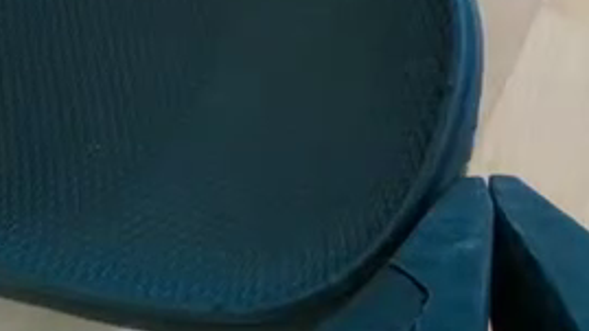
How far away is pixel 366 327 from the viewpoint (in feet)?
0.208

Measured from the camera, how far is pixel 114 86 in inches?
4.78

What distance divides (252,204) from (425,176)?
2.7 cm

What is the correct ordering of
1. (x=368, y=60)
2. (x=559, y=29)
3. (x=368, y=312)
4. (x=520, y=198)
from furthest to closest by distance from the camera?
(x=559, y=29) > (x=368, y=60) > (x=520, y=198) > (x=368, y=312)

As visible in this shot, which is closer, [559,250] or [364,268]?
[559,250]

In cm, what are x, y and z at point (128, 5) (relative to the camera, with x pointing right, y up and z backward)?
(-2.8, 2.8, -12.5)

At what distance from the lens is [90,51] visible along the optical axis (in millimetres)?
123

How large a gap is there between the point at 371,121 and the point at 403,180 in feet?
0.036

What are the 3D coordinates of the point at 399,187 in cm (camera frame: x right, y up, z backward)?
(1.6, -0.3, -10.5)

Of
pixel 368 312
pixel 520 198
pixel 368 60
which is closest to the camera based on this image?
pixel 368 312

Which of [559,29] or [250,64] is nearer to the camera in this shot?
[250,64]

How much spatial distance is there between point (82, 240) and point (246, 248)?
0.081 feet

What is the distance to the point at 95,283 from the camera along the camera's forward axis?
10.9 cm

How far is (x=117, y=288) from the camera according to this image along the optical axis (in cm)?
10.8

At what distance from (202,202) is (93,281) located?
18 millimetres

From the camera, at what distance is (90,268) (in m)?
0.110

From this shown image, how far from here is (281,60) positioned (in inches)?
4.62

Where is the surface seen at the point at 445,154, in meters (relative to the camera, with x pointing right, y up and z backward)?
(0.023, 0.002, -0.105)

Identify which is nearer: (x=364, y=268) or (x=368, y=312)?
(x=368, y=312)

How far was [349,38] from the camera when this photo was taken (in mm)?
115

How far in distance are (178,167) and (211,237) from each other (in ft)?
0.044

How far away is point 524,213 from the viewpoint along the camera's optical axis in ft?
0.285

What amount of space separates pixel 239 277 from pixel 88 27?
51 millimetres
